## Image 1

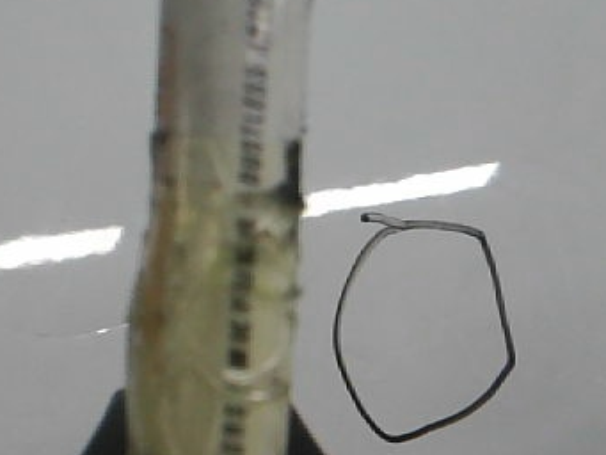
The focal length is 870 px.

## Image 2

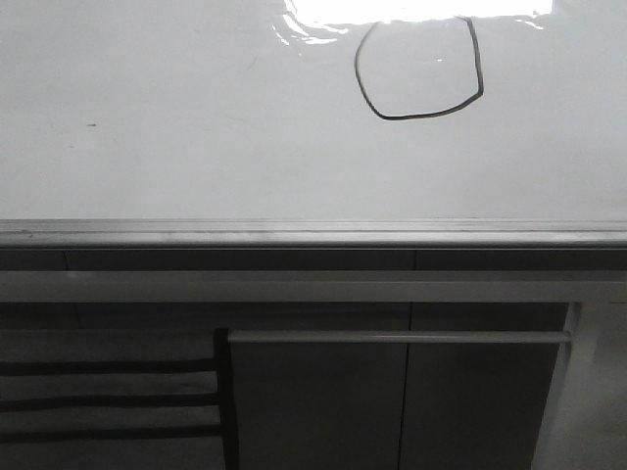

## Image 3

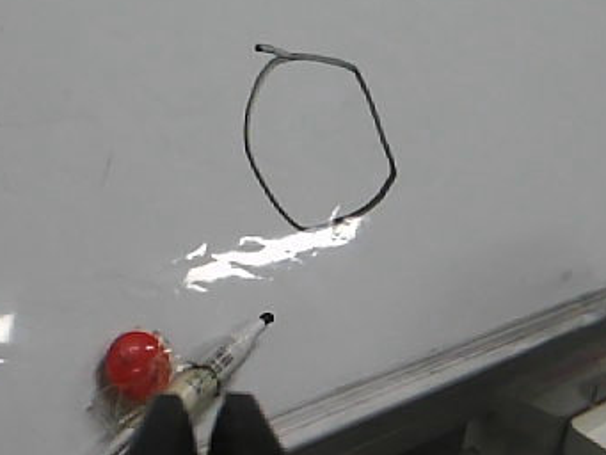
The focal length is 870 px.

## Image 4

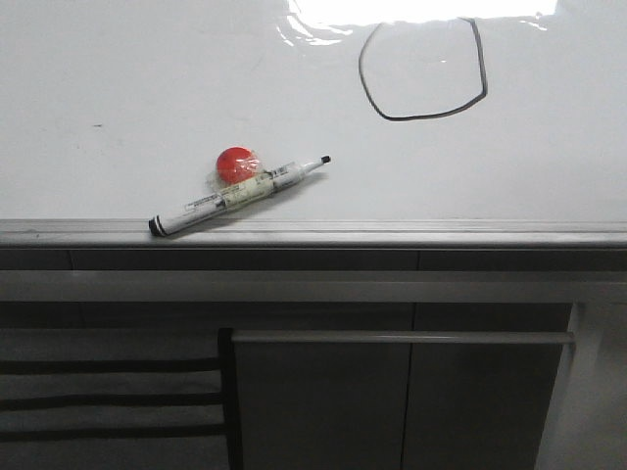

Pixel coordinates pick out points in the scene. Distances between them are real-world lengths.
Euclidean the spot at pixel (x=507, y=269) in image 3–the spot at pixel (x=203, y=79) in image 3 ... 21.9 cm
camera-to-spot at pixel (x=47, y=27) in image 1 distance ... 31.4 cm
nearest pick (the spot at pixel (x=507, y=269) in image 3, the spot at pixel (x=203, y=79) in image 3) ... the spot at pixel (x=203, y=79) in image 3
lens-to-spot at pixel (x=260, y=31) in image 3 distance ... 44.9 cm
